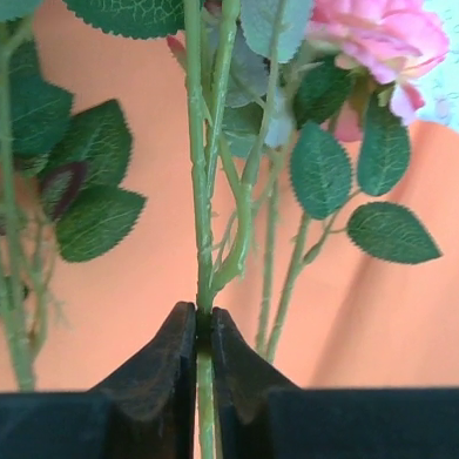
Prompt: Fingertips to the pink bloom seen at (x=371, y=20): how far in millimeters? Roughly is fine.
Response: about 134mm

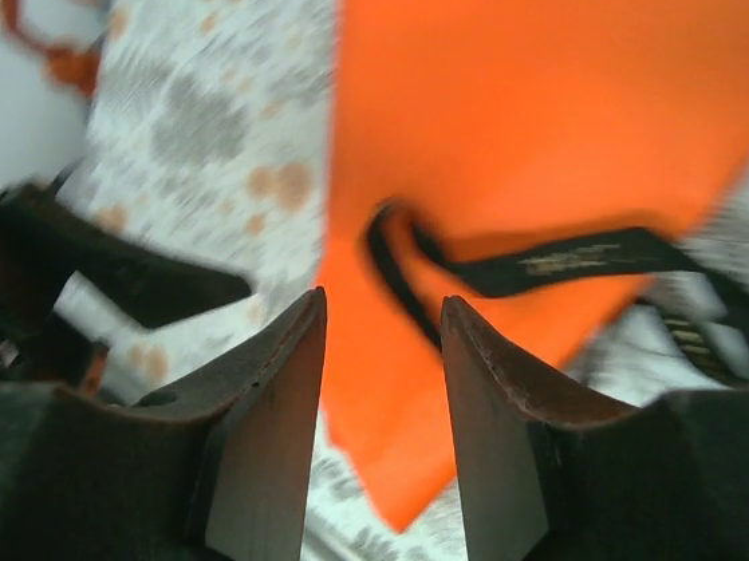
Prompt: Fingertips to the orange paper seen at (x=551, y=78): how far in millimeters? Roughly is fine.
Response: about 205mm

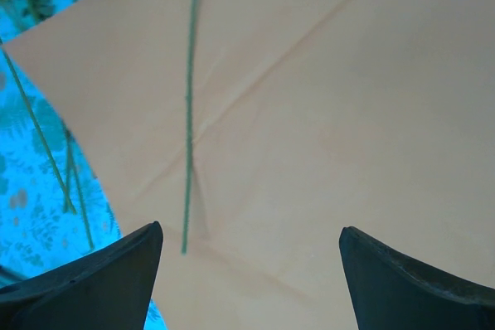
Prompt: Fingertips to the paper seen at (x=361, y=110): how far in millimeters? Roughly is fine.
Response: about 191mm

